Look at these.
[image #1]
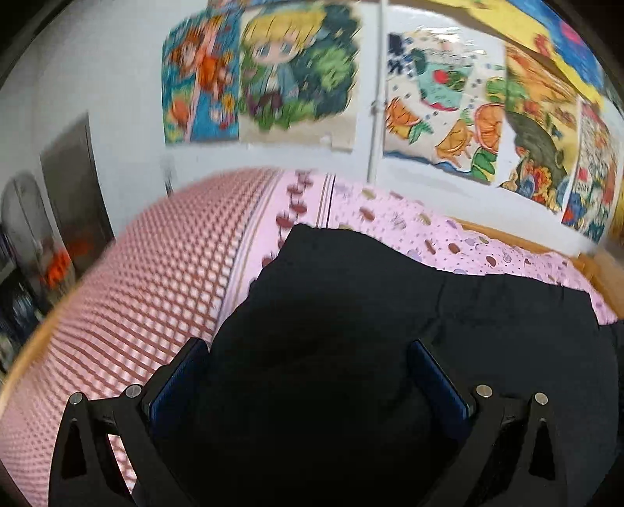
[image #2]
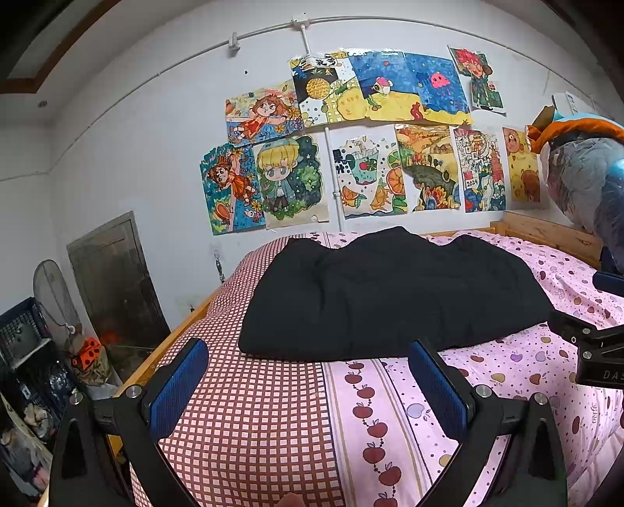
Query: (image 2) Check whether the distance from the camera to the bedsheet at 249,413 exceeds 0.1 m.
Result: yes
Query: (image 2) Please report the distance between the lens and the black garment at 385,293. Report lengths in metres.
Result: Somewhere near 0.291 m.
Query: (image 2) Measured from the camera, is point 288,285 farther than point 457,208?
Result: no
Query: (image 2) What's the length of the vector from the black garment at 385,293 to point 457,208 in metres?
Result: Just about 0.829 m.
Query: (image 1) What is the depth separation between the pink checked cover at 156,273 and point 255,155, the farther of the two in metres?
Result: Around 0.320 m, I think.
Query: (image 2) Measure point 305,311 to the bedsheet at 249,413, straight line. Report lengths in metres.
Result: I get 0.140 m.
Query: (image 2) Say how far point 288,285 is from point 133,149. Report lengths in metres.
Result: The distance is about 1.211 m.
